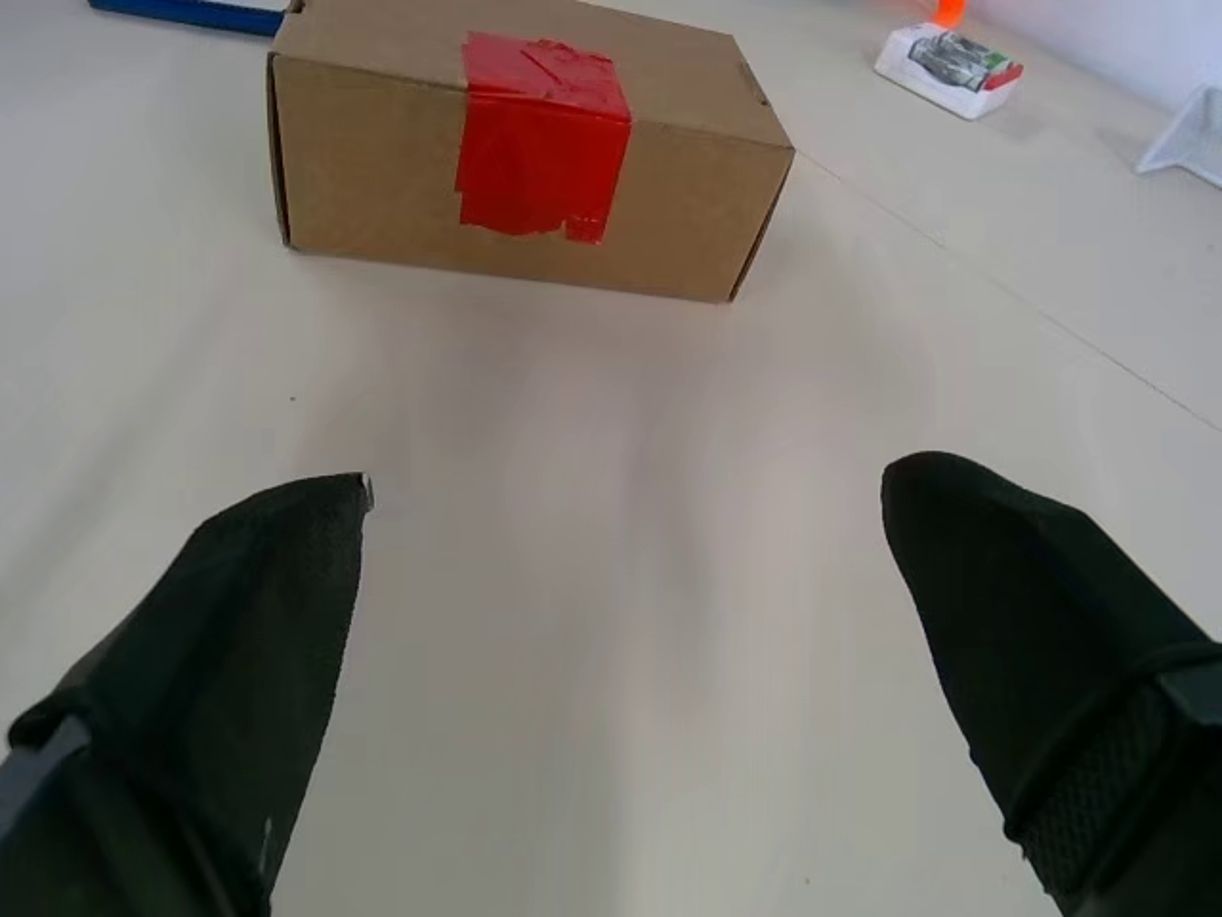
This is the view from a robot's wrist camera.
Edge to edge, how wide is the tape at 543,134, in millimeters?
47 millimeters
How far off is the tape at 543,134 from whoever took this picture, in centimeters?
21.6 centimeters
